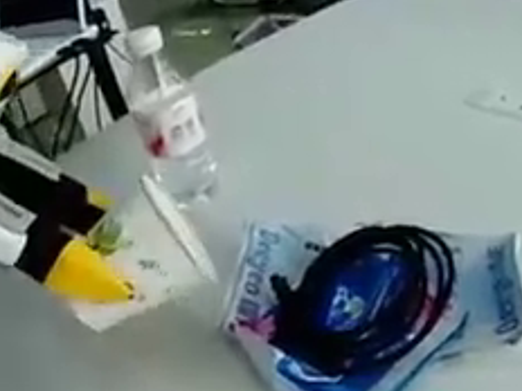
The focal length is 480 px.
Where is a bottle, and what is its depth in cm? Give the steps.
Location: (165, 104)
Edges: (138, 125), (197, 103)
Apparent size = sqrt((197 - 138)^2 + (125 - 103)^2) = 63 px
Physical size ≈ 5.5 cm
Distance from the camera = focal length * physical size / apparent size = 480 * 5.5 / 63 = 41.9 cm
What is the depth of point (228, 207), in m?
0.45
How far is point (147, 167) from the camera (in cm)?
54.6
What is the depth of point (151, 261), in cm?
25.9
